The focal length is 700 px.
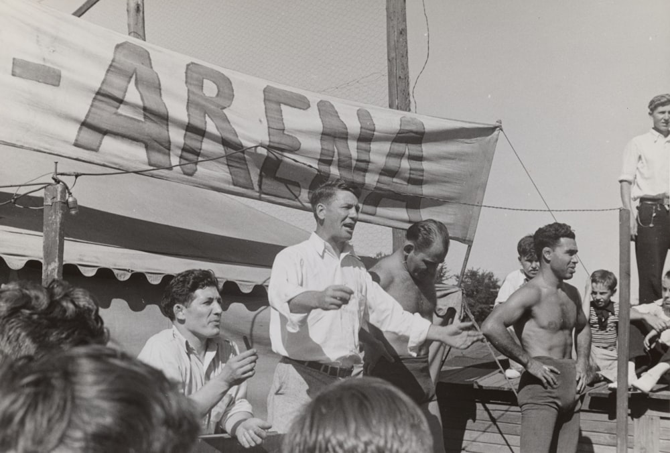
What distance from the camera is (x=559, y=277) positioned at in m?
4.97

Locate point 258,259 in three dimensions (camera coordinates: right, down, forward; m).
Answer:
(-0.70, 0.30, 6.42)

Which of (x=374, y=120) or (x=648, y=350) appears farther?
(x=374, y=120)

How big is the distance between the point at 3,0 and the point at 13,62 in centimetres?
46

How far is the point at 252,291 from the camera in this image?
5934mm

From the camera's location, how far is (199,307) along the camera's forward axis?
3602mm

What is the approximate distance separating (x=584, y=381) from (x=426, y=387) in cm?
108

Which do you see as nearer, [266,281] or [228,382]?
[228,382]

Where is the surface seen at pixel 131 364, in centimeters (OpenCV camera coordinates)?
(-28, 19, 97)

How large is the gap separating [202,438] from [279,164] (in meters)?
3.24

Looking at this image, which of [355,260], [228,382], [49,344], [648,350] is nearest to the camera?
[49,344]

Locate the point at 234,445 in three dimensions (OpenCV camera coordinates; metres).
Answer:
(-0.46, 1.00, 3.20)

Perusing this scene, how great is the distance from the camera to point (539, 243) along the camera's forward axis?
505 centimetres

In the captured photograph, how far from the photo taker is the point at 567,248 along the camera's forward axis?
4934mm

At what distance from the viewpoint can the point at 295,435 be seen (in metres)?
1.28

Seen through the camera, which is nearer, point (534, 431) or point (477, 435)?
point (534, 431)

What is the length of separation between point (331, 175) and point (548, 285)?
2.18 m

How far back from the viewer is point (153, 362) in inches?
131

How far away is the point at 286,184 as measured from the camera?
19.6 feet

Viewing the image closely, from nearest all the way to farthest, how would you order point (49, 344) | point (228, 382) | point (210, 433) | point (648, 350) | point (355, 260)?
point (49, 344)
point (228, 382)
point (210, 433)
point (355, 260)
point (648, 350)

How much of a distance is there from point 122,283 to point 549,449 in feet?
10.7

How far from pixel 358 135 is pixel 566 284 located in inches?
94.4

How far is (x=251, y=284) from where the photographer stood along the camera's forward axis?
5.74 metres
